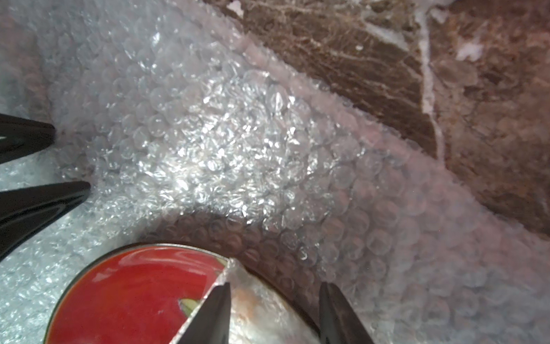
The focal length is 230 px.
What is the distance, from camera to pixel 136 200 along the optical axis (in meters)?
0.127

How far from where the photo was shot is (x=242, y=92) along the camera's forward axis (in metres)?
0.111

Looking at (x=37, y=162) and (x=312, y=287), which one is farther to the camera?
(x=37, y=162)

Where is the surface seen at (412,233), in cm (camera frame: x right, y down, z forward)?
(5.9, 2.4, 10.3)

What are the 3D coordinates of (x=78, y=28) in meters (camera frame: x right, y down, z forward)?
(-0.107, -0.073, 0.123)

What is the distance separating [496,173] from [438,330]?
0.218 ft

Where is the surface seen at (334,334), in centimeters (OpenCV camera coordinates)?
(1.9, 4.9, 7.9)

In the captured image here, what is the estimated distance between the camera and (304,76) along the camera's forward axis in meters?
0.105

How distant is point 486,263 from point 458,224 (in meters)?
0.018

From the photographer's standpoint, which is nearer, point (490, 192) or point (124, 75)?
point (490, 192)

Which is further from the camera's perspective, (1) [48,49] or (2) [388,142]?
(1) [48,49]

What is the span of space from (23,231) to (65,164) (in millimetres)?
40

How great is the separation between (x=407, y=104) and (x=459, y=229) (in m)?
0.053

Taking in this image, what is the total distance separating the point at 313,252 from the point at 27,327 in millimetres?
190

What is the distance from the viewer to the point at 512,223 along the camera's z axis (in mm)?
96

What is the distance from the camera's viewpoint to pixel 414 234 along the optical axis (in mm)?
103

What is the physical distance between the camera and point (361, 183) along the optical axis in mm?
105

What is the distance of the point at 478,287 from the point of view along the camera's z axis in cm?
10.0

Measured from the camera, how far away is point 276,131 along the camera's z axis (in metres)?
0.110

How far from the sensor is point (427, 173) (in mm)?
100

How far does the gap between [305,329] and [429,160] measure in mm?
84
